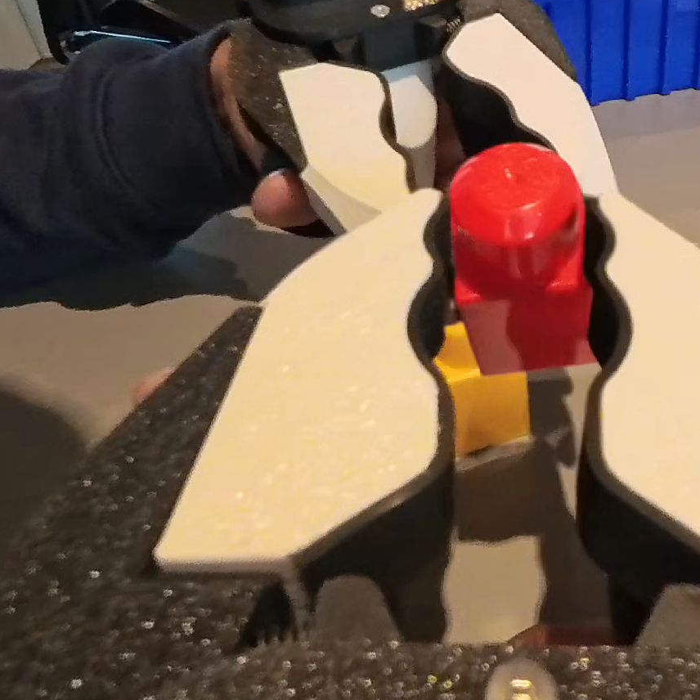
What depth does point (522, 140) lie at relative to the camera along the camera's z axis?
16.9 cm

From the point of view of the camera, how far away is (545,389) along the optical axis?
0.27 m

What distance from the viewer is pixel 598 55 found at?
0.46 m

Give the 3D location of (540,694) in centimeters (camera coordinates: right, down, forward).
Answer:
(1.6, 2.7, 5.5)

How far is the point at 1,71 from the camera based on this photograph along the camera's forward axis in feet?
1.22

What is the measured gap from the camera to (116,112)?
32.8 centimetres

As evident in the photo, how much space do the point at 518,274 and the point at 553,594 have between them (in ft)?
0.40

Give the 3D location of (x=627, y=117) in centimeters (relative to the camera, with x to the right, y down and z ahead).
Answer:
(21.7, -18.0, 45.7)

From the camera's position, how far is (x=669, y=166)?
1.276ft

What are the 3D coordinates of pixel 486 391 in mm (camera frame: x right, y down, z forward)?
(51, 14, 235)

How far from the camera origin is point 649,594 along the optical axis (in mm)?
72

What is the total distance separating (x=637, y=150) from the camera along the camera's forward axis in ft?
1.35

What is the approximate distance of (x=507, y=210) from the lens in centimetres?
12.3
